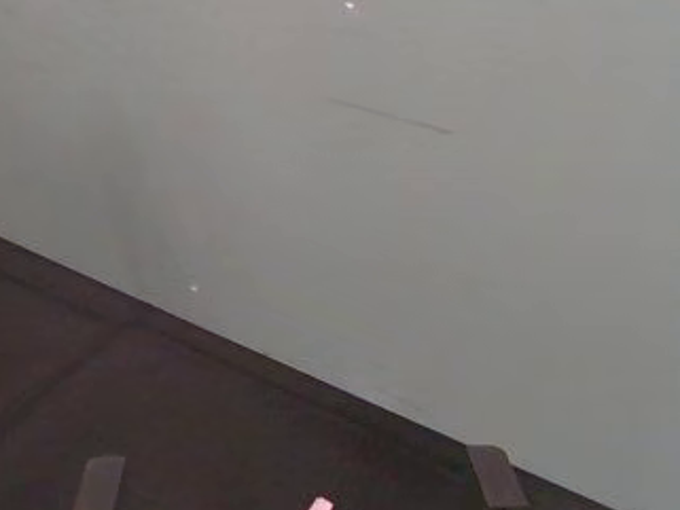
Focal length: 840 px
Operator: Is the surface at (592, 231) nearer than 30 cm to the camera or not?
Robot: No.
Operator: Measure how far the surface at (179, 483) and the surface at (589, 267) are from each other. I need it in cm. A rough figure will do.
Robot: 45 cm.
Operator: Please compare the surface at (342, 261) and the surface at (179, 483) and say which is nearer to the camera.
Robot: The surface at (179, 483).
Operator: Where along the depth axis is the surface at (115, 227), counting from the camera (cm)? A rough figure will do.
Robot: 89 cm.
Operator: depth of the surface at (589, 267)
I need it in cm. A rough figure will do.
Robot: 69 cm.
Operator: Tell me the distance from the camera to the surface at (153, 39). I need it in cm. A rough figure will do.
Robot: 75 cm.
